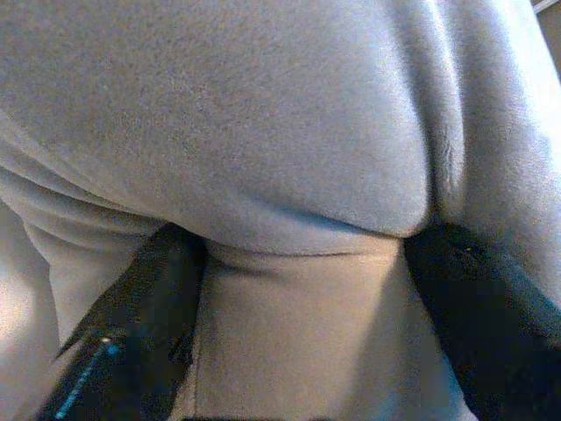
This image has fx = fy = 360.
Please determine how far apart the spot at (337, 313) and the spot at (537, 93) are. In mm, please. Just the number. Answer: 63
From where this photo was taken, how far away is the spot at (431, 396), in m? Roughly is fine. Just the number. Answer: 0.08
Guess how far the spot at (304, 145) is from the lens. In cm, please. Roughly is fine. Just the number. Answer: 6
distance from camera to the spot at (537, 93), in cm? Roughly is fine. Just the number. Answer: 7
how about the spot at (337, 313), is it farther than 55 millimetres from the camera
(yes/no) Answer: yes
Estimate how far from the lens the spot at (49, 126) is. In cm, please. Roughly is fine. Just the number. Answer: 6
